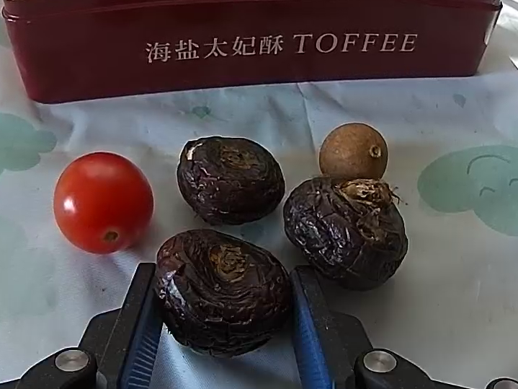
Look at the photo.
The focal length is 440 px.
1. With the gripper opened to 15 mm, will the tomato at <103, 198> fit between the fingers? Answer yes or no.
no
